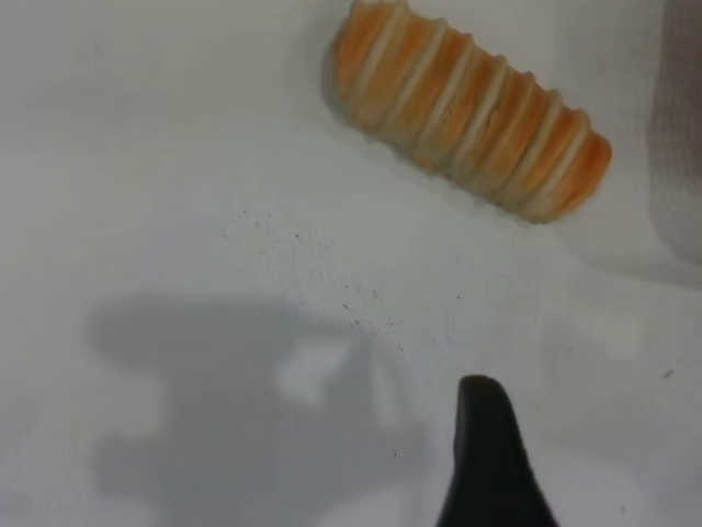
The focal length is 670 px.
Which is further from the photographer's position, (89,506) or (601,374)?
(601,374)

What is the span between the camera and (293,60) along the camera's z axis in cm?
31.3

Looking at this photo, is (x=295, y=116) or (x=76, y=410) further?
(x=295, y=116)

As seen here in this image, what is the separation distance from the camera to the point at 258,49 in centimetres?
31.0

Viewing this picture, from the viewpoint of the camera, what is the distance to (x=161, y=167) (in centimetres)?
29.3

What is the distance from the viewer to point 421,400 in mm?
298

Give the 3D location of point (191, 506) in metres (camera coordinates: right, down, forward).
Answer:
(-0.067, 0.095, 0.272)

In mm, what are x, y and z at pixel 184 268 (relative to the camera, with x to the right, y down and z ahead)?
(-74, -1, 288)

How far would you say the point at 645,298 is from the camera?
12.92 inches

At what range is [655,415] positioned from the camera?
1.046ft

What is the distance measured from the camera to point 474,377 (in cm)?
30.5

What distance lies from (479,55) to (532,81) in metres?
0.026

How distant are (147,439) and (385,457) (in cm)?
9.9

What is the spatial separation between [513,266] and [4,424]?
0.226 metres

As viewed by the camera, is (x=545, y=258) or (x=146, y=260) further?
(x=545, y=258)

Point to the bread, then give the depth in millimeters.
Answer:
[472,111], 280 millimeters

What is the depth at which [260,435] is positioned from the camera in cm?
28.2

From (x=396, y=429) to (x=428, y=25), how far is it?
6.80 inches
